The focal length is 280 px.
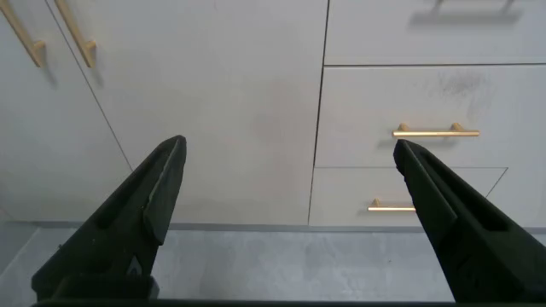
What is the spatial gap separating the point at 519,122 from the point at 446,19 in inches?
11.91

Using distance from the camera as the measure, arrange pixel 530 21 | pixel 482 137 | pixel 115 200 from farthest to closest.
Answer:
1. pixel 482 137
2. pixel 530 21
3. pixel 115 200

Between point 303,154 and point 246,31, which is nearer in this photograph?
point 246,31

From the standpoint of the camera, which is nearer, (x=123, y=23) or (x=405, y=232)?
(x=123, y=23)

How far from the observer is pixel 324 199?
76.1 centimetres

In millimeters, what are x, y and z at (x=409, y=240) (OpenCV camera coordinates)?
(379, 242, 764)

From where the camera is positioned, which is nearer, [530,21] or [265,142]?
[530,21]

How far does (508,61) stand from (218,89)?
1.584ft

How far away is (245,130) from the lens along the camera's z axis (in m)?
0.577

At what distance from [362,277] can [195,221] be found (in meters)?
0.483

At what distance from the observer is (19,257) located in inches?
30.32

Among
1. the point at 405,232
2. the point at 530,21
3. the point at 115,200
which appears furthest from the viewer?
the point at 405,232

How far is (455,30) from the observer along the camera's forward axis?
41.0 cm

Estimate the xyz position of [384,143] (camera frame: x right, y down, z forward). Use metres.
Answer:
(0.239, -0.018, 0.593)

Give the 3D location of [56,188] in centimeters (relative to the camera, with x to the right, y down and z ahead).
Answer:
(-55.3, 9.2, 71.3)

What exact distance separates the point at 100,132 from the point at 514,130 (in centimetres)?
84.0

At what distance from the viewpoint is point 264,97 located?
0.518 meters

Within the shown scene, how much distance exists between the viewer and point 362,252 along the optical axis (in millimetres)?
742

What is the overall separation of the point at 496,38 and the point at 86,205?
0.982 m

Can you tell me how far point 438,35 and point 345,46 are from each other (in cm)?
13.6

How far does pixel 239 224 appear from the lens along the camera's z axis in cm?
81.1

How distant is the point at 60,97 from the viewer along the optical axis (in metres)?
0.516

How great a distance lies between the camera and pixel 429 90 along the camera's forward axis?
48.8 centimetres
